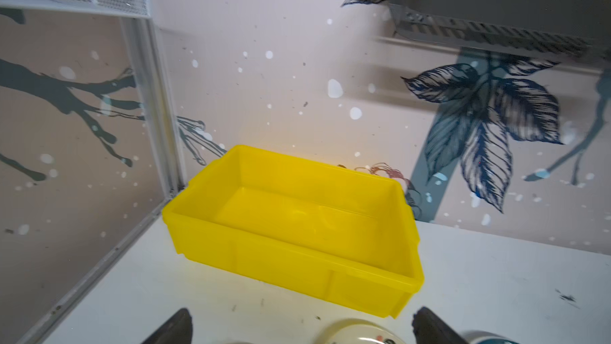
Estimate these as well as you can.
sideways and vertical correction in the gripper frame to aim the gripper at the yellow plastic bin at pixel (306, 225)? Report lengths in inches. 0.6 inches right and 7.2 inches down.
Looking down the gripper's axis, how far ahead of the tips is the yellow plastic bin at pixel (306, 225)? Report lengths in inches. Approx. 12.7 inches.
